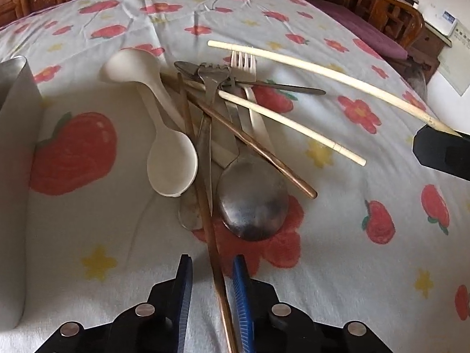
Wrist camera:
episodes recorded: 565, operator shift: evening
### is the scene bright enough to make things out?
yes, soft daylight, fairly clear

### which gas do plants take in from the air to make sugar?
carbon dioxide

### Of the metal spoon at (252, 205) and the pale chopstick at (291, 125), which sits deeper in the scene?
The pale chopstick, it's more distant.

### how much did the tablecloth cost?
i can't tell the tablecloth's price from a photo.

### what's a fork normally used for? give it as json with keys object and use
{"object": "fork", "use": "picking up and eating food"}

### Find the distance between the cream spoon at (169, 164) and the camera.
0.149 m from the camera.

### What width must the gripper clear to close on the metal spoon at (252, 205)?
About 0.045 m.

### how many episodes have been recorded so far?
565 episodes have been recorded so far.

